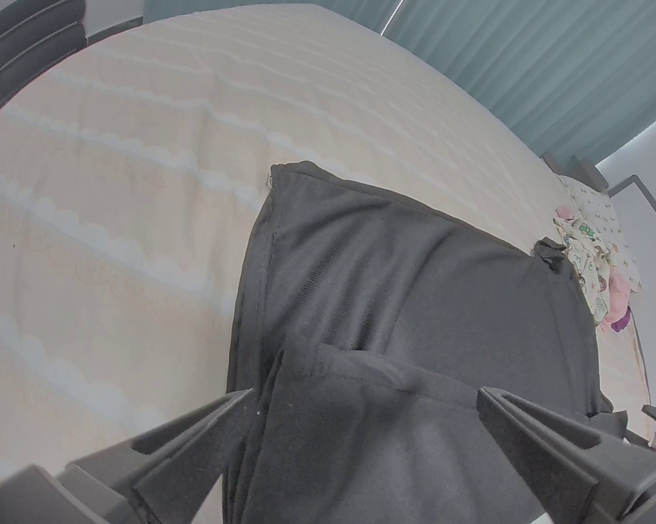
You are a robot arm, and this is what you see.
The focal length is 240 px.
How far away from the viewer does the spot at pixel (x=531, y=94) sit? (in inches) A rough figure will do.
approximately 37 inches
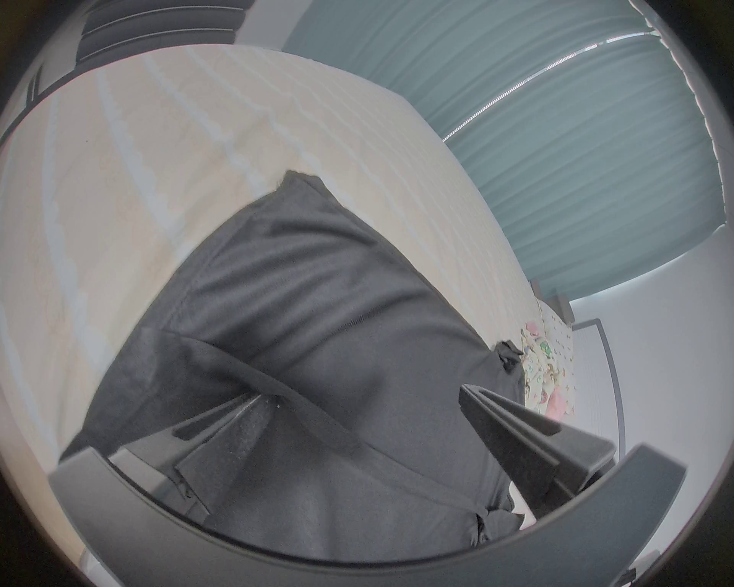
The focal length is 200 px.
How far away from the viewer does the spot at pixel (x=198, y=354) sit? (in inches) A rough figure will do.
approximately 3 inches
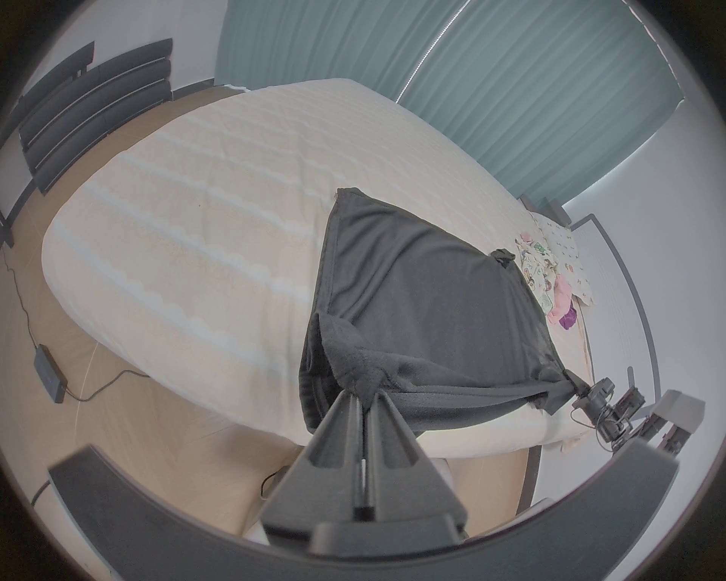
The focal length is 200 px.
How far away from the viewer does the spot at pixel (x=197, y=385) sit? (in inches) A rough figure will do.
approximately 5 inches
